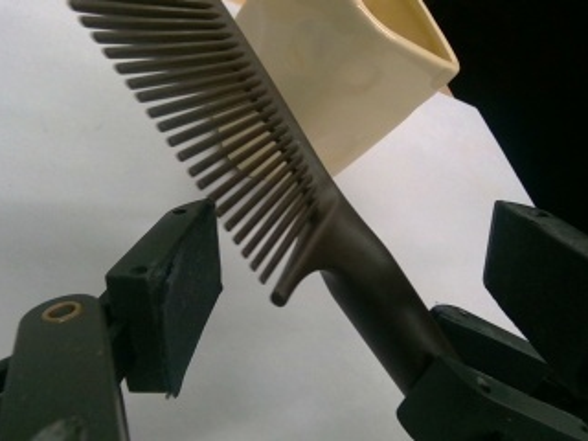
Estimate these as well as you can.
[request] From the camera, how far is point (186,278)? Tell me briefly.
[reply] Looks like 7.7 centimetres.
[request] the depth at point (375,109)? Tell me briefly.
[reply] Roughly 19.1 centimetres from the viewpoint.
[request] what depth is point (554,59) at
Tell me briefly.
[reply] Its depth is about 109.1 centimetres.
